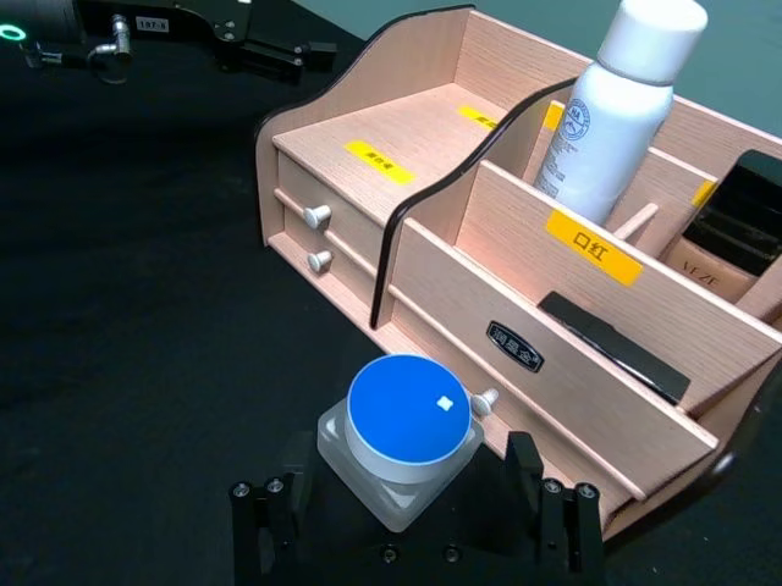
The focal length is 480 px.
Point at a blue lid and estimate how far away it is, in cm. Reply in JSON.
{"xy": [408, 405], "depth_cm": 20.6}
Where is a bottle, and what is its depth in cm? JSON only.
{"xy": [620, 103], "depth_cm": 20.8}
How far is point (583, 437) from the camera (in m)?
0.215
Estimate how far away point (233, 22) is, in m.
0.292
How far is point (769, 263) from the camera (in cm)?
21.0
